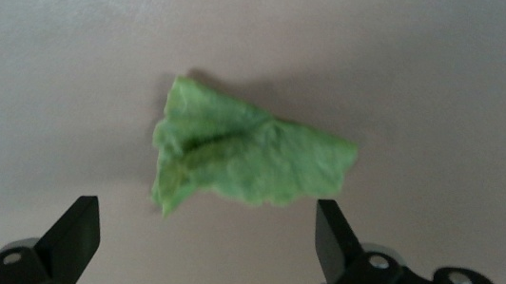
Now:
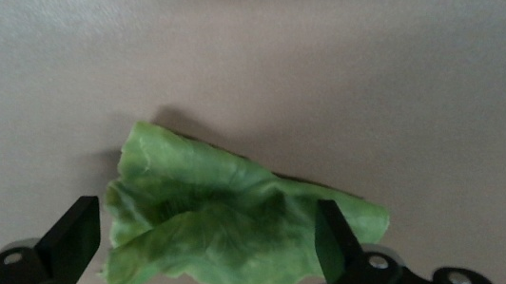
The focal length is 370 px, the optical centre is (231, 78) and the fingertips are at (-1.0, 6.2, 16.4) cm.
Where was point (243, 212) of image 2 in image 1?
[252, 142]
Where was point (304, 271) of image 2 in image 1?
[298, 191]
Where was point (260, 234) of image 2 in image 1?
[264, 159]
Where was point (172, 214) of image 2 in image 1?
[202, 146]
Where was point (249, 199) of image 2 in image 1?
[256, 133]
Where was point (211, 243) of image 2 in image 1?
[229, 166]
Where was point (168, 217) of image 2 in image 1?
[200, 148]
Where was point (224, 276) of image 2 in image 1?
[239, 190]
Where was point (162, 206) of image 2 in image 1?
[195, 141]
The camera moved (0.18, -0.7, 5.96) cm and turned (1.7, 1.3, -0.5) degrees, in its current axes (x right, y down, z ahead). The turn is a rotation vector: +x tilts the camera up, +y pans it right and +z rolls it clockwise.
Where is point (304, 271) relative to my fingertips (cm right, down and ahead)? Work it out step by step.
Match in image 1: (298, 191)
Lens distortion: small
With the camera's turn undone = (298, 191) rotated by (-1.7, -1.3, 0.5) degrees = (289, 203)
Shift in y = 203 - 271 = -68 px
Pixels from centre = 203 - 78 = 125 px
Depth = (focal length × move down - pixels from centre × move ahead) / shift = (370 × (-0.7) - 125 × 5.96) / (-68) = (-259 - 745) / (-68) = -1004 / (-68) = 14.8 cm
Right of the camera ≈ 3.0 cm
Down from the camera ≈ 7.9 cm
From the fingertips = (right, down, depth) - fingertips = (3.0, 7.9, 14.8) - (-1.0, 6.2, 16.4) = (4.0, 1.7, -1.6) cm
Between the fingers? maybe
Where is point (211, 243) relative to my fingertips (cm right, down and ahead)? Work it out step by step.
Match in image 1: (229, 166)
Lens distortion: small
With the camera's turn undone = (229, 166) rotated by (-1.7, -1.3, 0.5) degrees = (220, 178)
Shift in y = 178 - 243 = -65 px
Pixels from centre = 178 - 78 = 100 px
Depth = (focal length × move down - pixels from centre × move ahead) / shift = (370 × (-0.7) - 100 × 5.96) / (-65) = (-259 - 596) / (-65) = -855 / (-65) = 13.2 cm
Right of the camera = (x - centre x) × depth / focal length = (211 - 231) × 13.2 / 370 = -0.7 cm
Down from the camera = (y - centre y) × depth / focal length = (243 - 78) × 13.2 / 370 = 5.9 cm
From the fingertips = (right, down, depth) - fingertips = (-0.7, 5.9, 13.2) - (-1.0, 6.2, 16.4) = (0.3, -0.3, -3.2) cm
Between the fingers? maybe
